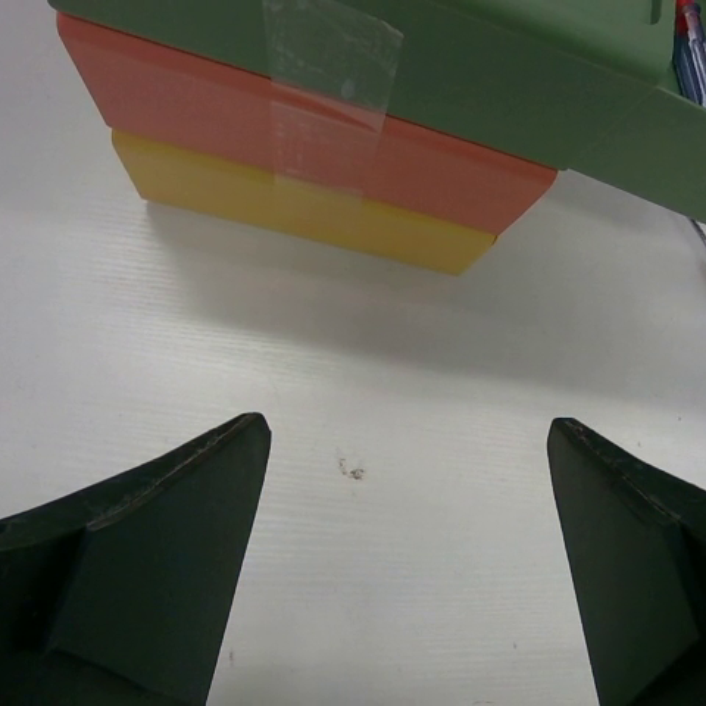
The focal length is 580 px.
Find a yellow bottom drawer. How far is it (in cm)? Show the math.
Location: (290, 206)
Endpoints: (120, 161), (477, 260)
Size in pixels = √((477 - 120)² + (260 - 161)²) = 370 px
Real size ≈ 19.3 cm
Distance = focal length · real size / size in pixels = 580 · 19.3 / 370 = 30.3 cm
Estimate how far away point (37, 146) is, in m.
0.322
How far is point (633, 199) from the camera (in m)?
0.426
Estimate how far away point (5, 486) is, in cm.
28.9
